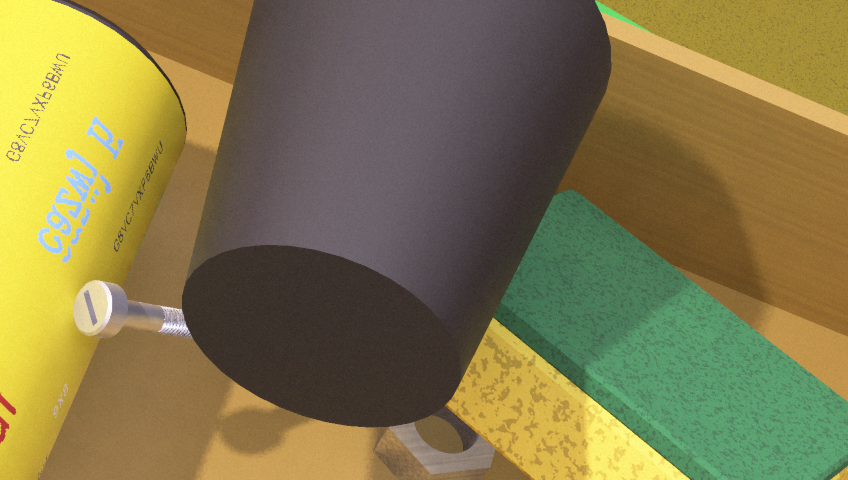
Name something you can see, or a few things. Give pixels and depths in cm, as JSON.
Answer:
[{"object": "cup", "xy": [383, 192], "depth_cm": 35.8}]

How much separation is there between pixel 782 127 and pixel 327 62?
0.14 meters

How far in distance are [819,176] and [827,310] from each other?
54mm

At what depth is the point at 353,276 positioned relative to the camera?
354 millimetres

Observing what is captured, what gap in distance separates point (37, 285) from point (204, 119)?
0.12m

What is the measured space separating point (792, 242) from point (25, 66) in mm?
202

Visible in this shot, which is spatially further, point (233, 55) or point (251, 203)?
point (233, 55)

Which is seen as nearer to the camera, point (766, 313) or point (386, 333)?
point (386, 333)

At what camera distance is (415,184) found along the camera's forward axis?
14.21 inches

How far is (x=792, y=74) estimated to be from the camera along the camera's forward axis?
64.41 inches

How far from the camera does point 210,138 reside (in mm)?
492

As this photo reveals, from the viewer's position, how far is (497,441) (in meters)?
0.43

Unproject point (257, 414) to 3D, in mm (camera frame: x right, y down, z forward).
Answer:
(-39, 41, 456)

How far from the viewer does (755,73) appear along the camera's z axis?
162.4 cm

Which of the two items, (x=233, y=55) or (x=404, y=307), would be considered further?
(x=233, y=55)

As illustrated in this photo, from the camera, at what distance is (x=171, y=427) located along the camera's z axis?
0.45 metres

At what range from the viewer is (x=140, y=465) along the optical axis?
0.44m

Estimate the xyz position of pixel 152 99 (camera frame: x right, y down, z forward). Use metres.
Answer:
(-0.060, -0.031, 0.425)
